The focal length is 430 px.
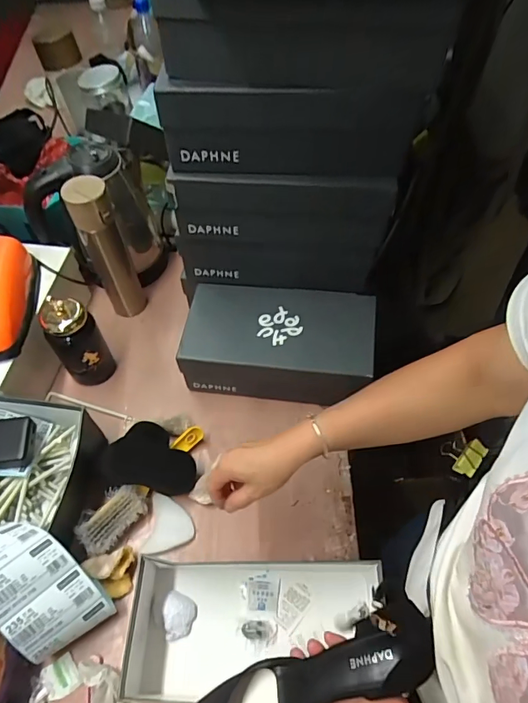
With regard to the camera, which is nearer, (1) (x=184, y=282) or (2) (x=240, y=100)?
(2) (x=240, y=100)

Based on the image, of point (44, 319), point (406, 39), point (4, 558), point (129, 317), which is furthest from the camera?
point (129, 317)

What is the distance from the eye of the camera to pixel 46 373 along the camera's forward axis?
729 millimetres

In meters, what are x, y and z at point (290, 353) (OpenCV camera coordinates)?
(0.039, 0.009, 0.661)

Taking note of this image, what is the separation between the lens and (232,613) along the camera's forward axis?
52.3 cm

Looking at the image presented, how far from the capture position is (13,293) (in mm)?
683

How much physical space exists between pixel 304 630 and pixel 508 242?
0.74 meters

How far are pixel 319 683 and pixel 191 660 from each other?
222mm

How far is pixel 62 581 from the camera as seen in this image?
18.80 inches

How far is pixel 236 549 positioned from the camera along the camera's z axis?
58.0 centimetres

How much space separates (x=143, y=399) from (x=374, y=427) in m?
0.42

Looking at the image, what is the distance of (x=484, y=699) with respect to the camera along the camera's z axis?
0.27 m

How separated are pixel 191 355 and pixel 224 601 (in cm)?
35.6

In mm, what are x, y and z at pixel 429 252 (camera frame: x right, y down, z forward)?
(307, -174, 859)

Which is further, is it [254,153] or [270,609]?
[254,153]

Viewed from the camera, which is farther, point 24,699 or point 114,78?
point 114,78

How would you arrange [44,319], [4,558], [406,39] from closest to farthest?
[4,558]
[406,39]
[44,319]

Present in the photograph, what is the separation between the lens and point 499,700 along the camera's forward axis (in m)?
0.25

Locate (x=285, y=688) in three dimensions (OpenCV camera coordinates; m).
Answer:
(0.021, 0.322, 0.364)

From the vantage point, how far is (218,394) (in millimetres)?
729

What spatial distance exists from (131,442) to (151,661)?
28.8 cm

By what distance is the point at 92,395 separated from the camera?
2.412ft

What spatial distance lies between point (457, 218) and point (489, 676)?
731mm
